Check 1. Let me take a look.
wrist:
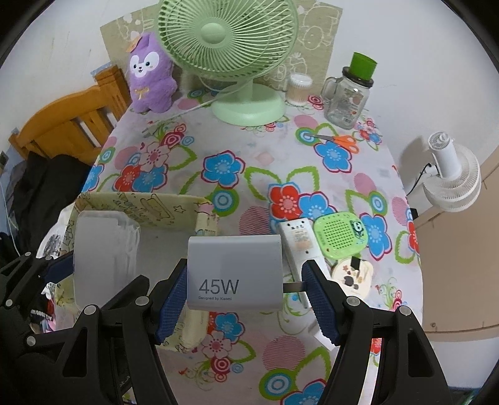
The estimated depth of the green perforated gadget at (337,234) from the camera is 26.6 cm.
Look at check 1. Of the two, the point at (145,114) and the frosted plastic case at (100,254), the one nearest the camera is the frosted plastic case at (100,254).
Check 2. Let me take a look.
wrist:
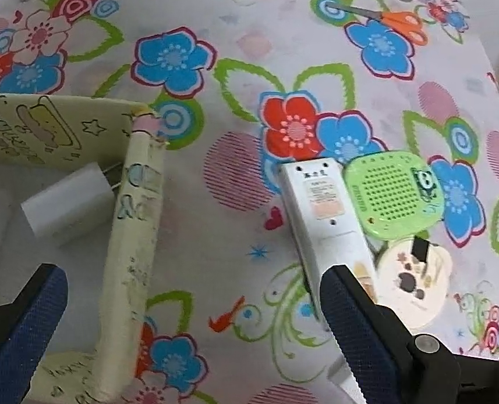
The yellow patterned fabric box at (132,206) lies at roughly 15.8 cm from the camera.
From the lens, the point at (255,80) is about 30.2 cm away.
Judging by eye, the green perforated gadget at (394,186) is 27.8 cm from the camera.
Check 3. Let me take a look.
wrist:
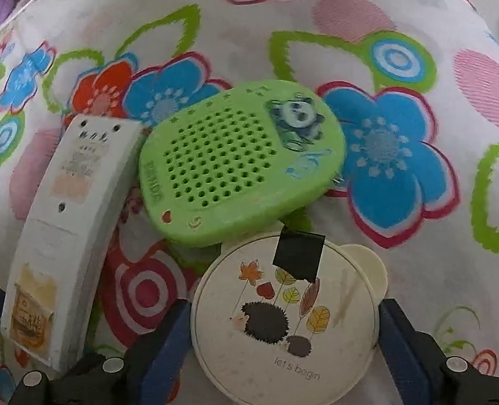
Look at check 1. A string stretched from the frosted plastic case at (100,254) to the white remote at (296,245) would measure 22.1 cm.
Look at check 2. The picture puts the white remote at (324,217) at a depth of 24.6 cm.
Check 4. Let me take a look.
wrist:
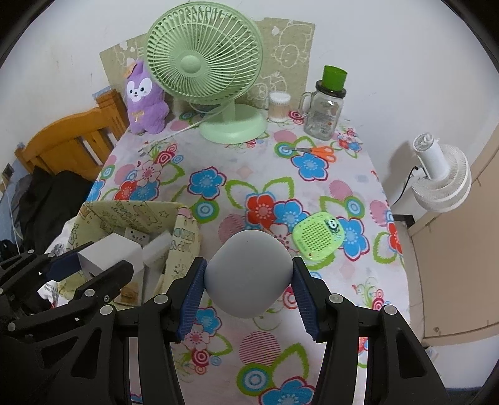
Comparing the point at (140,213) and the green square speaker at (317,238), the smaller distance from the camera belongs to the point at (140,213).
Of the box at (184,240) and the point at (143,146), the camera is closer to the box at (184,240).
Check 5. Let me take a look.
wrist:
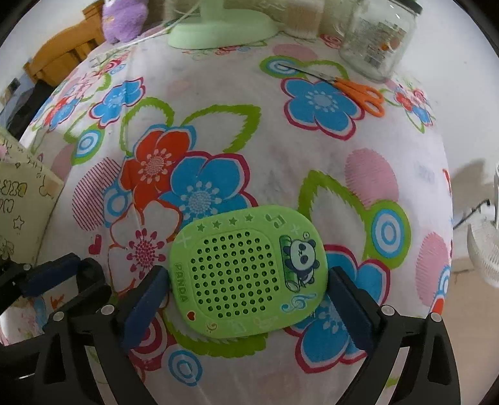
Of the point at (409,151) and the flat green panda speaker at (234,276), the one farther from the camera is the point at (409,151).
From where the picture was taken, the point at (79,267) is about 10.2 cm away.
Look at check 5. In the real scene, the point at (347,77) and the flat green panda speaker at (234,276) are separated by 24.0 cm, point to point.
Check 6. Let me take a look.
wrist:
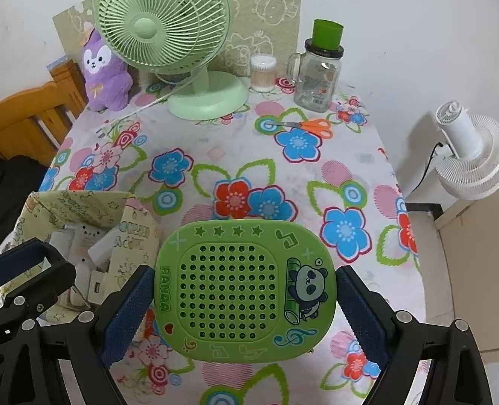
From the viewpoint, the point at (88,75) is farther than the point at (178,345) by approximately 28.0 cm.
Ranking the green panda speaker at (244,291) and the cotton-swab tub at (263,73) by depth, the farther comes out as the cotton-swab tub.
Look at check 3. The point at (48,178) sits 12.7 cm from the camera.
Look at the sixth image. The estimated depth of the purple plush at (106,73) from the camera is 37.7 cm.
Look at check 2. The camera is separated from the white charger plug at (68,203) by 19.3 cm.
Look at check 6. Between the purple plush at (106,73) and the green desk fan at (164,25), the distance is 26.4 cm.
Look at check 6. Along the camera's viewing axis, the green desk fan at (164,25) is 21.9 cm out.
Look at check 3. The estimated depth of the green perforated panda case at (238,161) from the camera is 12.5 cm.
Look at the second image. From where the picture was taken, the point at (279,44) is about 31.9 cm away.
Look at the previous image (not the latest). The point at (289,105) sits 15.7 cm from the camera.
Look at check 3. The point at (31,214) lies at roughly 12.0 cm from the camera.
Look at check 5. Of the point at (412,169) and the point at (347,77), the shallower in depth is the point at (412,169).
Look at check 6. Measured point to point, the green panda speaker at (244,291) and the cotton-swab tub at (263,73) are 45.0 cm apart.
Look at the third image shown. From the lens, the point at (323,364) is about 9.8 cm away.
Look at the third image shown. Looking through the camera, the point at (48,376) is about 9.3 cm away.
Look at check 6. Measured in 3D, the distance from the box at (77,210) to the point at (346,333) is 38.1 cm.
